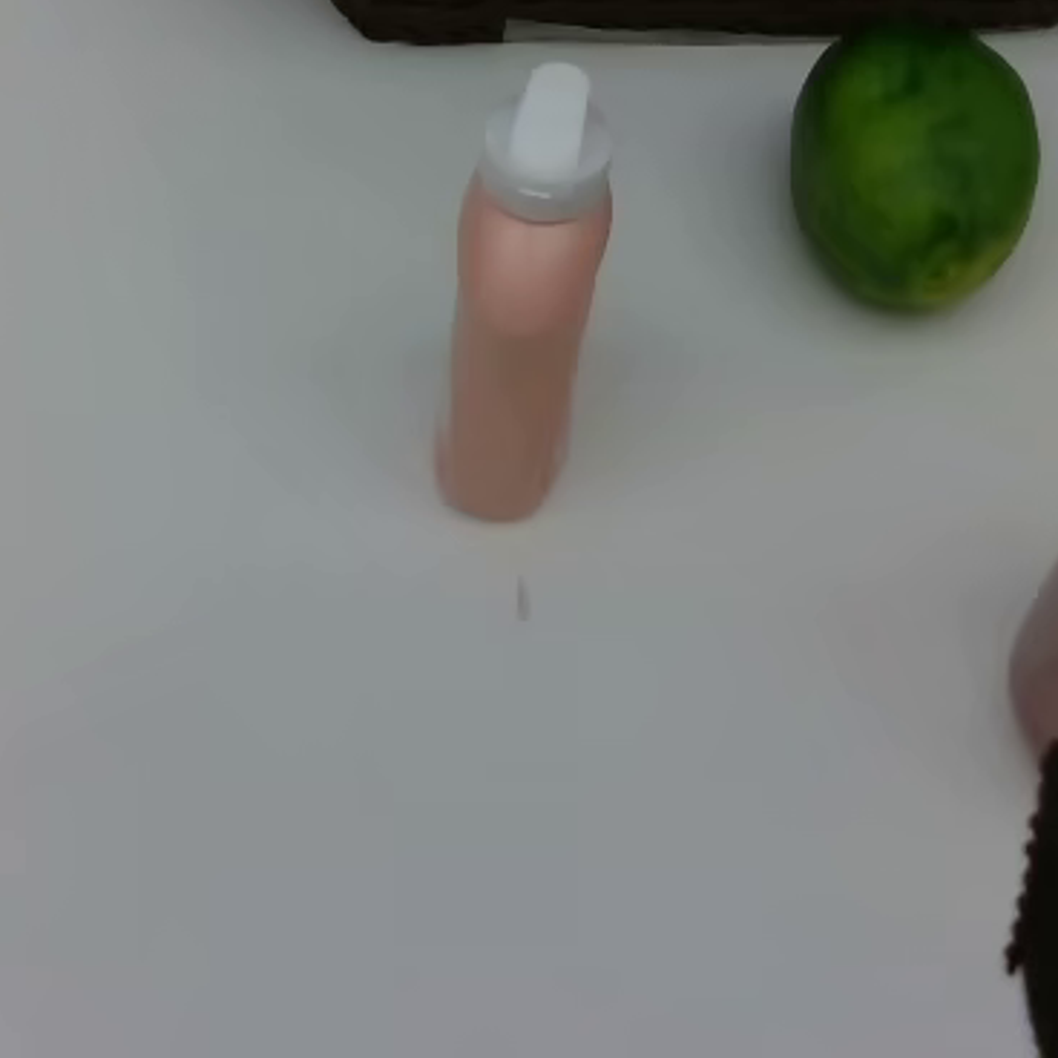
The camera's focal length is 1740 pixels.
Suppose the picture is mirrored top-to-bottom. Is the green fruit at (915, 136) then to the left or right of the pink bottle at (539, 202)?
A) left
B) right
B
To set a cup down right next to the green fruit at (915, 136), which side of the image should it go on, right or left?
A) left
B) right
B
